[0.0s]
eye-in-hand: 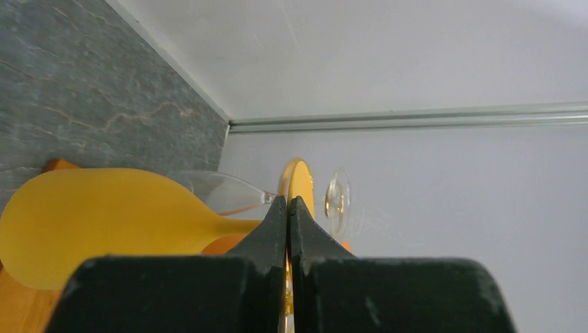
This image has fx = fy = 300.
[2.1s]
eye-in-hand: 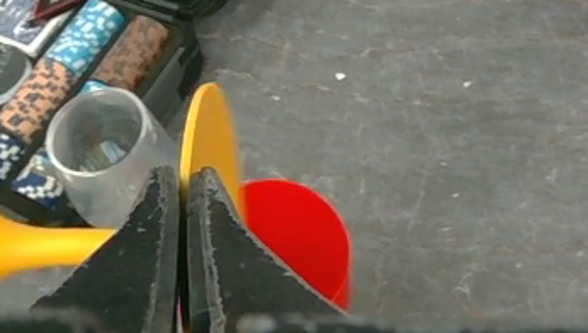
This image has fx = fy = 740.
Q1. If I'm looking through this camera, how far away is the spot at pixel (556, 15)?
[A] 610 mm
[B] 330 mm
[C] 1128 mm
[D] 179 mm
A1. [A] 610 mm

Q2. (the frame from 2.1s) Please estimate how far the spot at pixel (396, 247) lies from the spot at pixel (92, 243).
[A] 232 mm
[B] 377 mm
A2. [B] 377 mm

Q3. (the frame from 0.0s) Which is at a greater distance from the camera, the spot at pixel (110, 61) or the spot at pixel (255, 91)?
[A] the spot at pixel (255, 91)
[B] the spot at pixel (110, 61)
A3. [A] the spot at pixel (255, 91)

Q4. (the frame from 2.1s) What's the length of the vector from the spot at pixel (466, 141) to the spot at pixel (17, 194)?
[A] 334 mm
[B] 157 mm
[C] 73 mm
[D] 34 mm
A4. [A] 334 mm

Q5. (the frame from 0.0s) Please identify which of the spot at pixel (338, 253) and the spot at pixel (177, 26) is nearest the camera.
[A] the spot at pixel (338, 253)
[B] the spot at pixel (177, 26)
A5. [A] the spot at pixel (338, 253)

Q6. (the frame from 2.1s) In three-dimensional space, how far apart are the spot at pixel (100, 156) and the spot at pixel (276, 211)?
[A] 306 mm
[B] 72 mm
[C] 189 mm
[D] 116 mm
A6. [D] 116 mm

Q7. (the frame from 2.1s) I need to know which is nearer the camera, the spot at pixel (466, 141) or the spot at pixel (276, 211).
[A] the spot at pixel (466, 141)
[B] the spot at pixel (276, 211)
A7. [B] the spot at pixel (276, 211)

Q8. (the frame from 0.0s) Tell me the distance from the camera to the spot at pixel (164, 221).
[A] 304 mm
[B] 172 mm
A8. [B] 172 mm

